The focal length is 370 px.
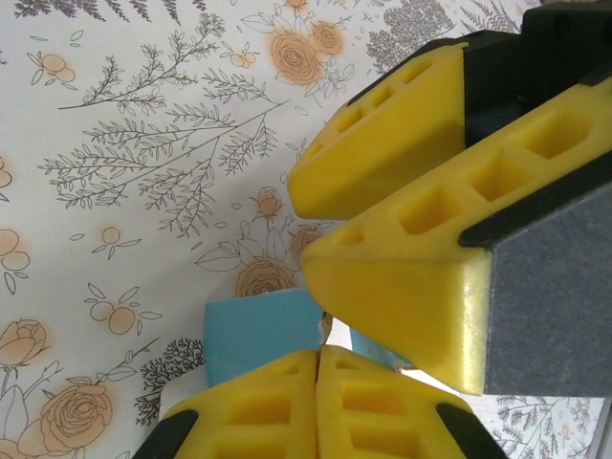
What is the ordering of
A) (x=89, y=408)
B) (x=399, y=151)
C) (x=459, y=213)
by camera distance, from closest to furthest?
(x=459, y=213), (x=399, y=151), (x=89, y=408)

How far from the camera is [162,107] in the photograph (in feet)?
0.703

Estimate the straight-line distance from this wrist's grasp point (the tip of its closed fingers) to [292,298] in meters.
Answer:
0.044

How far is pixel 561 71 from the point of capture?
0.312ft

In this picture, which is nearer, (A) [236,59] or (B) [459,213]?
(B) [459,213]

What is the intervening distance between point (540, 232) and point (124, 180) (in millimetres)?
195

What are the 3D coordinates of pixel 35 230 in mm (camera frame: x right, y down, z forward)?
(-126, 0, 170)

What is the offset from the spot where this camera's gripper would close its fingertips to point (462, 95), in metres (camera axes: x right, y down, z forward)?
(0.042, -0.073, 0.013)

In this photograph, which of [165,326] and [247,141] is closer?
[165,326]

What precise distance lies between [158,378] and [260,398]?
132 millimetres

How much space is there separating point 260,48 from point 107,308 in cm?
19.5

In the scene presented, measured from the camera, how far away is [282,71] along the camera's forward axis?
265mm

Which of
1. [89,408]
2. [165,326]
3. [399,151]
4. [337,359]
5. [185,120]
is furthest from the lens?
[185,120]

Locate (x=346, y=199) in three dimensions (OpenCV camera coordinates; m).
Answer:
(0.012, -0.010, 0.117)

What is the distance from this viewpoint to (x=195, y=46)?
0.235 meters

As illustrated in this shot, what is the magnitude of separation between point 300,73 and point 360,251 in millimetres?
239

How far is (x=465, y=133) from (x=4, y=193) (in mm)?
194

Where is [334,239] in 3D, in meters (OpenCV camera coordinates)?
(0.005, 0.002, 0.075)

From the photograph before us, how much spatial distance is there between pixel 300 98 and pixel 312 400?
0.780 feet

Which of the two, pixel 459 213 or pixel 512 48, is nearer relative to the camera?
pixel 459 213

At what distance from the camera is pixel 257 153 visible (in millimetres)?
239

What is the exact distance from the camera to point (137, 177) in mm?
198

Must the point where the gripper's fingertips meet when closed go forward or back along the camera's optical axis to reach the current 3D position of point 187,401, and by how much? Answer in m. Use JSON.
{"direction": "back", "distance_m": 0.026}

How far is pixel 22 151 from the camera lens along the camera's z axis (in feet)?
0.573

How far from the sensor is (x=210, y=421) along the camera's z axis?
0.200 feet

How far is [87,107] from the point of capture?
0.194 metres

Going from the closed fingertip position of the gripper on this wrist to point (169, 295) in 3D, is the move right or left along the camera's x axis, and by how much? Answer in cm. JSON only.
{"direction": "left", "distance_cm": 7.4}
